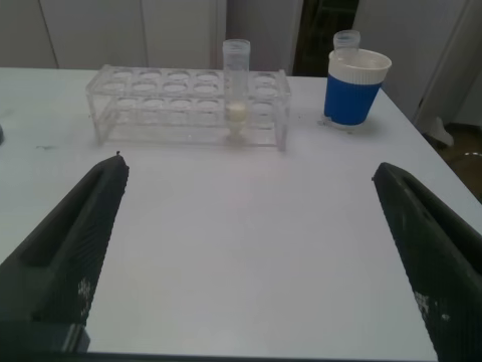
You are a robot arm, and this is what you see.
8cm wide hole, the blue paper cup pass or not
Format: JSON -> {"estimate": true}
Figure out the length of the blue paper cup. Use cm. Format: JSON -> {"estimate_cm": 9.9}
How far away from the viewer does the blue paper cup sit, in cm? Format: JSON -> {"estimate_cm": 39.7}
